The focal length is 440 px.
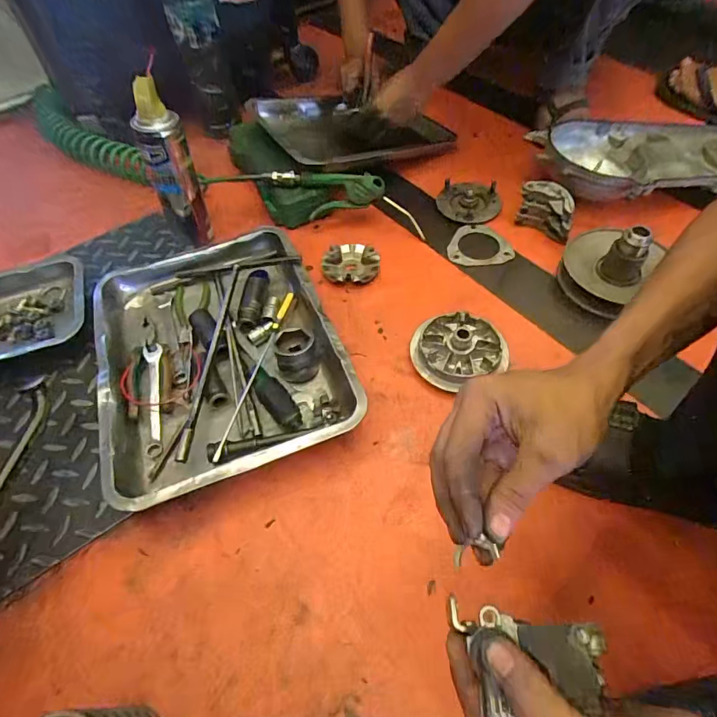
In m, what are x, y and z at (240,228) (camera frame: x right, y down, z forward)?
(-0.223, -0.245, 0.837)

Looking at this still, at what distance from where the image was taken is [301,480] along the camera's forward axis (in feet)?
1.650

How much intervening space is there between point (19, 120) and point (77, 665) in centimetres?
116.7

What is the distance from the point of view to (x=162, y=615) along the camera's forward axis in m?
0.431

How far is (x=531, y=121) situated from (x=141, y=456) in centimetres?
96.1

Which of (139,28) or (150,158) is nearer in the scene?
(150,158)

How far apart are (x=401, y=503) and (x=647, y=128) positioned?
32.14 inches

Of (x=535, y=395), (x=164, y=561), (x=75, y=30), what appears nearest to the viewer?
(x=535, y=395)

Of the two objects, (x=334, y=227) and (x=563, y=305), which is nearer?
(x=563, y=305)

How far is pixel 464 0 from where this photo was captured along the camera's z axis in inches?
24.85

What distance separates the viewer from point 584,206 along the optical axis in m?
0.717

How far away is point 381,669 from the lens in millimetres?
396

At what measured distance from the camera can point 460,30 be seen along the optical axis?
64.8cm

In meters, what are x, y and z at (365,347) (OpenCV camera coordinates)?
(0.009, -0.014, 0.609)

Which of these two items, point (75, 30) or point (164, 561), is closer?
point (164, 561)

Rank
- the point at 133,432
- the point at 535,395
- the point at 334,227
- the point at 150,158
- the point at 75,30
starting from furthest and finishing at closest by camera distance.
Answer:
the point at 75,30 → the point at 334,227 → the point at 150,158 → the point at 133,432 → the point at 535,395

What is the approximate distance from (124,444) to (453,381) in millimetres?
389

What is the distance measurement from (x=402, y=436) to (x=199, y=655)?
295 mm

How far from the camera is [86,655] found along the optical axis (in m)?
0.406

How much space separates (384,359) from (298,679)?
1.184 feet

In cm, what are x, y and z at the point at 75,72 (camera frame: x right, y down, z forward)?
(-56.9, -57.3, 89.0)

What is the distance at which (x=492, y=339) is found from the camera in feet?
1.919

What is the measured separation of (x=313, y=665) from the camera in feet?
1.313
